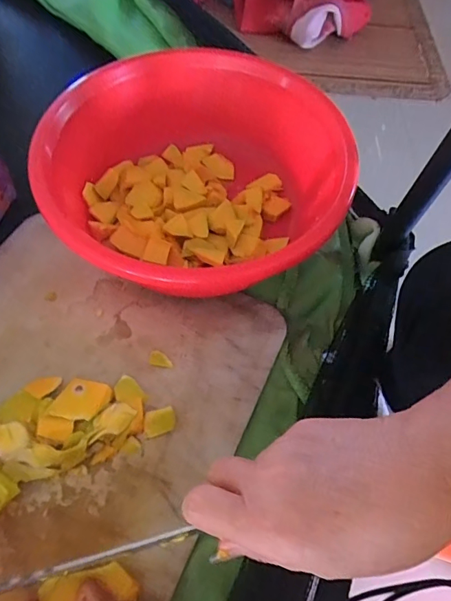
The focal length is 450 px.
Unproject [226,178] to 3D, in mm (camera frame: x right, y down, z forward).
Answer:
(1, -148, 542)

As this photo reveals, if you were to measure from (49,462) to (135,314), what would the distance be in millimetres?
156

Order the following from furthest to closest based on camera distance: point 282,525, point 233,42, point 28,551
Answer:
point 233,42 > point 28,551 > point 282,525

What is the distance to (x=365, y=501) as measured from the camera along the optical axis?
214 mm

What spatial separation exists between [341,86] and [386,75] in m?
0.11

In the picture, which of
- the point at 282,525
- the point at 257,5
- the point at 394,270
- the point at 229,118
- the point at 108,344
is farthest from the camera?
the point at 257,5

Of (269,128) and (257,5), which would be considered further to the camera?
(257,5)

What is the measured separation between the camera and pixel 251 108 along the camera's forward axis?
0.52 m

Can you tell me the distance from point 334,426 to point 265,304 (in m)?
0.23

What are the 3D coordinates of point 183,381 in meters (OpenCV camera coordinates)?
(-0.039, 0.076, 0.421)

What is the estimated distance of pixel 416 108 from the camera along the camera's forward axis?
1140mm

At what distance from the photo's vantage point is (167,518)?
364mm

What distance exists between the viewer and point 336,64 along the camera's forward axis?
113.3 centimetres

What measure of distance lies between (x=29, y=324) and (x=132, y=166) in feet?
0.70

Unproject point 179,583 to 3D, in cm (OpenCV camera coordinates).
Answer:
(-3.7, 22.3, 35.1)

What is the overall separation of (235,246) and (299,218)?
0.314 ft

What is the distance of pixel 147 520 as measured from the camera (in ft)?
1.19

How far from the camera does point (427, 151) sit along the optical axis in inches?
50.80

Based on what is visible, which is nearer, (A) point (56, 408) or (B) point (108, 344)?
(A) point (56, 408)

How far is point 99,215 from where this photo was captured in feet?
1.61

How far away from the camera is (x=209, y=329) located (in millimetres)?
451

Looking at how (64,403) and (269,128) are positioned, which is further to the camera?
(269,128)
